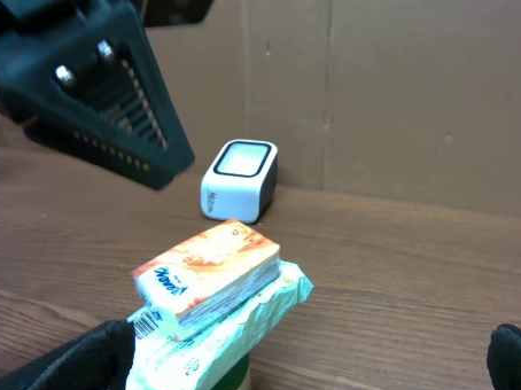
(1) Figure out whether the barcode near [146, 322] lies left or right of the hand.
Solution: left
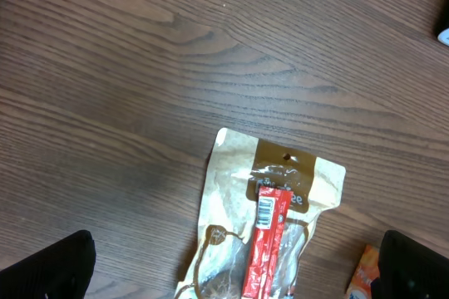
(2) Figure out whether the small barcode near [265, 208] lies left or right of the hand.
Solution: right
